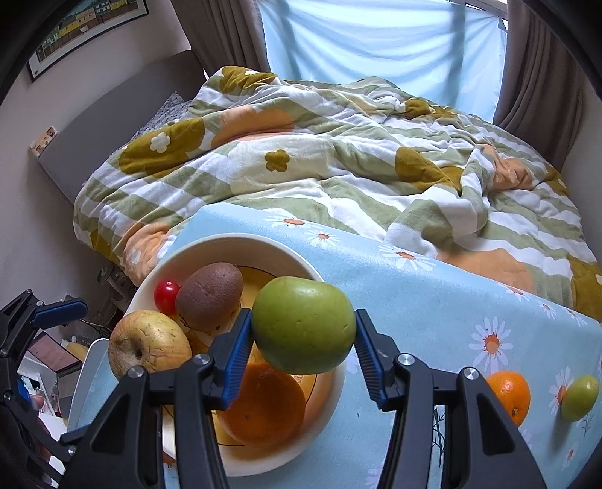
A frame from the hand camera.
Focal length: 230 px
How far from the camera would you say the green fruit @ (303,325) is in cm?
about 9.0cm
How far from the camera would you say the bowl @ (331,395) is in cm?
about 12.3cm
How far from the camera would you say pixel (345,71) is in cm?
about 95.2cm
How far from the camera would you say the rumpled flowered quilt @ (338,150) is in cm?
about 53.0cm
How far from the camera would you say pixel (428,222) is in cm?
about 33.7cm
